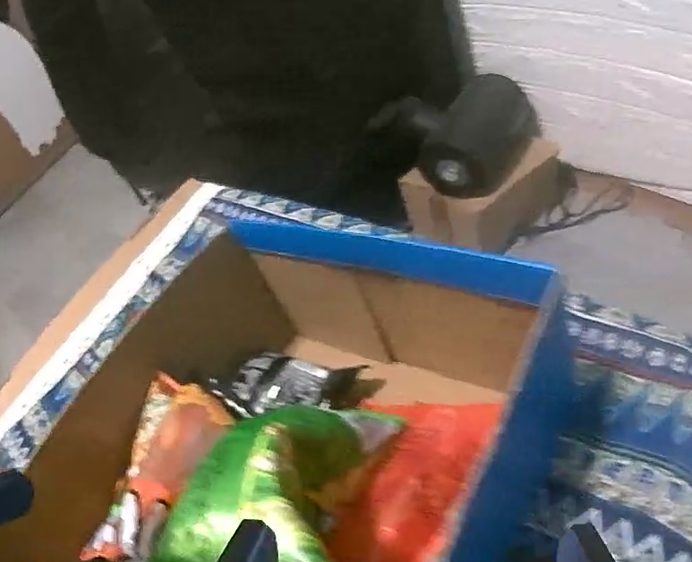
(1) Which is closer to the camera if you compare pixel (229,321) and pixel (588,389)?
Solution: pixel (588,389)
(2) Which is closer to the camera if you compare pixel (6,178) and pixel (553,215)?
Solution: pixel (553,215)
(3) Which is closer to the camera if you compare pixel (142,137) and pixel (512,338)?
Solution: pixel (512,338)
